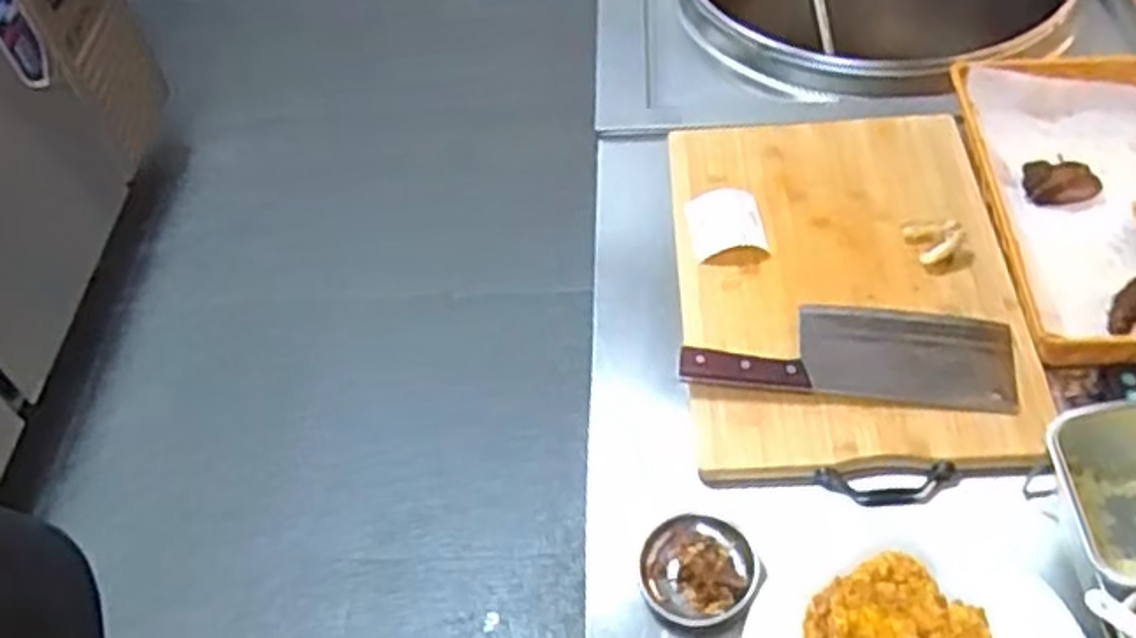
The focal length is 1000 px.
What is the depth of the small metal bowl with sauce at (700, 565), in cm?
77.8
